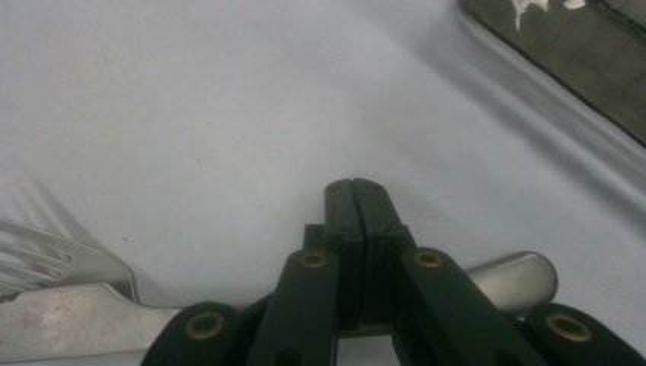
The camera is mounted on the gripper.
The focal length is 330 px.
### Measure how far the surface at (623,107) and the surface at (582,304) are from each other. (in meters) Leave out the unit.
0.065

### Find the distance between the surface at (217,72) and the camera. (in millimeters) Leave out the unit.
129

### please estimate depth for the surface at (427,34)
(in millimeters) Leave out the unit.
130

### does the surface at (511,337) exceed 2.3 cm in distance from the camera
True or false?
true

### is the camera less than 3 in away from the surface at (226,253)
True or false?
false

